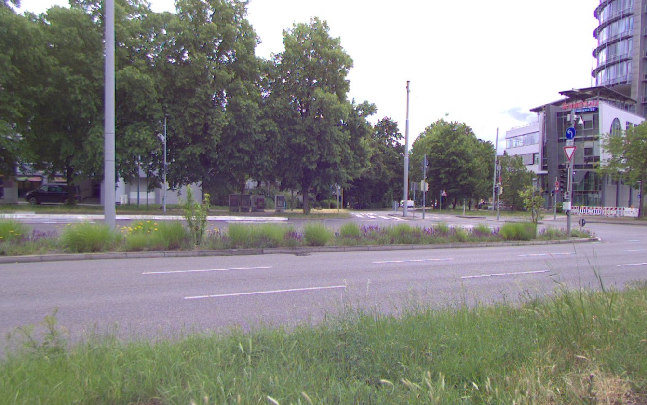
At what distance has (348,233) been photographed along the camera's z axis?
17048 millimetres

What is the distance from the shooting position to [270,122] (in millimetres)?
32834

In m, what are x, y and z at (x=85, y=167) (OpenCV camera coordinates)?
(-15.25, -2.15, 29.91)

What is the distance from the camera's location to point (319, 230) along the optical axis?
53.5ft

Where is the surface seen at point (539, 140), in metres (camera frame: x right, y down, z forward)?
(32.30, -8.84, 72.36)

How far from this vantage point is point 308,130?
112 ft

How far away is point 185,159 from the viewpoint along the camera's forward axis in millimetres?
31707

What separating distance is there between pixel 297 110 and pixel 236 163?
350 inches

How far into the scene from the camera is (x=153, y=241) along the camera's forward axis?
44.0 ft

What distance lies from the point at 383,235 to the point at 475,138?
5427cm

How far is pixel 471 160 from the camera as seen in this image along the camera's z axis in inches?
2414

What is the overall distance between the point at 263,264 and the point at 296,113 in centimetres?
2991

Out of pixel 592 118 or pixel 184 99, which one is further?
pixel 592 118

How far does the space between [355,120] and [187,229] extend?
23599 millimetres

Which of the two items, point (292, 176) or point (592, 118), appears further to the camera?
point (592, 118)

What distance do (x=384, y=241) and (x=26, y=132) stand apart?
76.9 ft

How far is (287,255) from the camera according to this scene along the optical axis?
43.7 ft

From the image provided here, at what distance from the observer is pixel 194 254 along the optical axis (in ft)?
42.5

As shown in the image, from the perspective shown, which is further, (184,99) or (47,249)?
(184,99)

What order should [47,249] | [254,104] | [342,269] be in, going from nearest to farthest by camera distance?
[342,269], [47,249], [254,104]

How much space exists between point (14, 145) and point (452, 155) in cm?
4900

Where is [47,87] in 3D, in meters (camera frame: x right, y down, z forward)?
(-15.90, -6.39, 26.90)

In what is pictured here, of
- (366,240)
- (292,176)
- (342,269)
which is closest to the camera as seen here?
(342,269)
